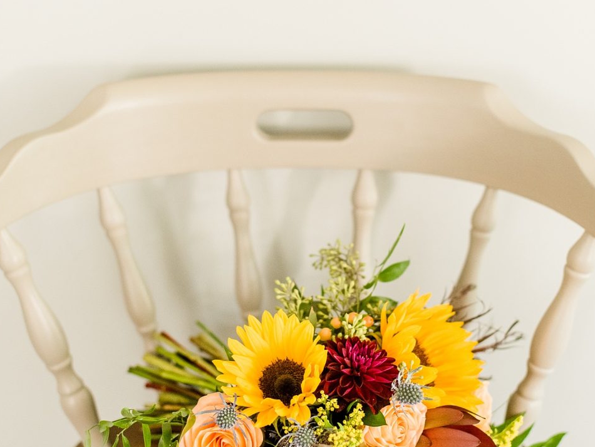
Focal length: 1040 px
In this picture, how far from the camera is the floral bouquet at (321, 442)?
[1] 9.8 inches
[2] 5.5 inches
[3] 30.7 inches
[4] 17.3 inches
[3] 30.7 inches

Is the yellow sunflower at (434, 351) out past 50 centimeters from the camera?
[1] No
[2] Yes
[2] Yes

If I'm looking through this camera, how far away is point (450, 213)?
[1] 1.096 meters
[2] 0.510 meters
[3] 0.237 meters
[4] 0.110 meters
[1] 1.096 meters

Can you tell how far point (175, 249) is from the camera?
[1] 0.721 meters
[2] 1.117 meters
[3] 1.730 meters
[2] 1.117 meters

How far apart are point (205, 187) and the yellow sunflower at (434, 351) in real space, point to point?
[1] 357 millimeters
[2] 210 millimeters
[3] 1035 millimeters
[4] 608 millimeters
[1] 357 millimeters

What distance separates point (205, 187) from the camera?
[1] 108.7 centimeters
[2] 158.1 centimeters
[1] 108.7 centimeters

